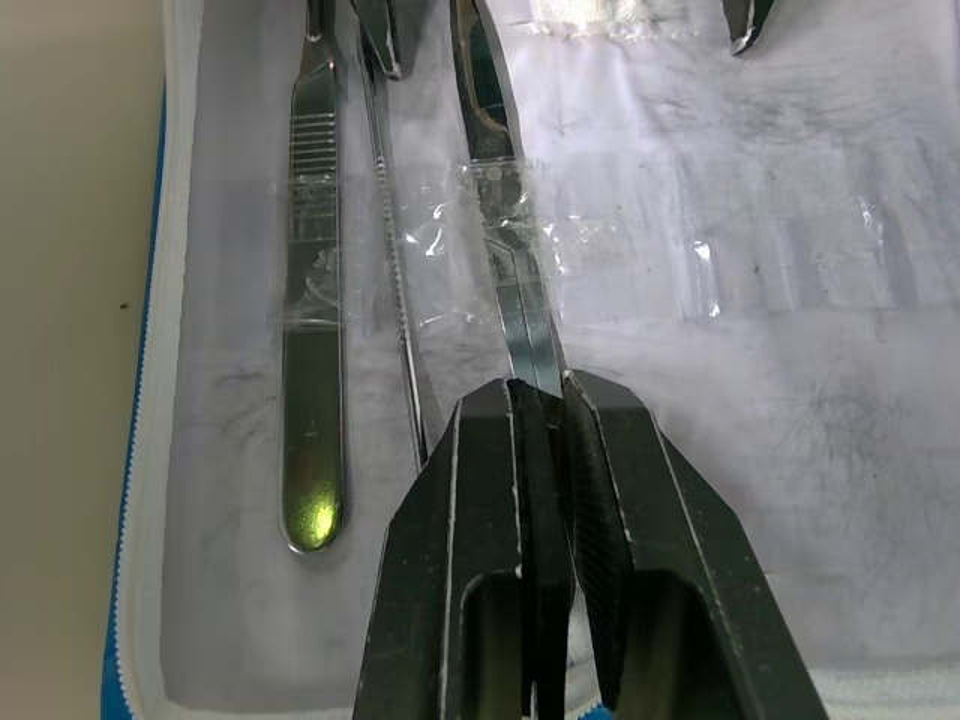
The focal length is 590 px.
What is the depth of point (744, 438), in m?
0.102
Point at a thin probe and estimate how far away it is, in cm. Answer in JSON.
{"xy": [395, 285], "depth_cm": 10.6}
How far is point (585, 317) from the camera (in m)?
0.105
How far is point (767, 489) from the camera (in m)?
0.100
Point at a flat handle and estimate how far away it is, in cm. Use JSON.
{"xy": [312, 407], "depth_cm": 10.1}
